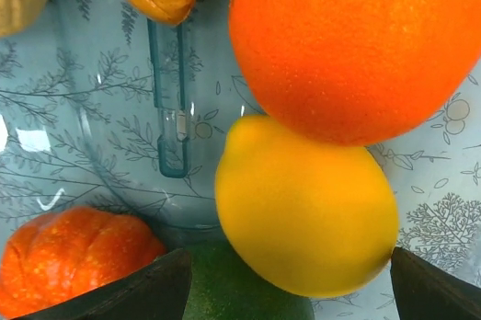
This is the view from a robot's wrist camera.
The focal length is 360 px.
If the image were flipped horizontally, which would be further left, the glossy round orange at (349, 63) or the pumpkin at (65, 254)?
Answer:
the glossy round orange
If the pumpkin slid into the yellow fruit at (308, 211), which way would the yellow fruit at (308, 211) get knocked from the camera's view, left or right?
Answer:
right
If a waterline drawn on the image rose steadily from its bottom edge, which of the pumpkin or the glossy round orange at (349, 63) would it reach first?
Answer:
the pumpkin
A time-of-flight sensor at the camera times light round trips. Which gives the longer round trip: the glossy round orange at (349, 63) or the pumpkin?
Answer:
the pumpkin
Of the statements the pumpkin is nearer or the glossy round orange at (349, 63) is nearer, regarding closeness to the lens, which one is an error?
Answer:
the pumpkin is nearer
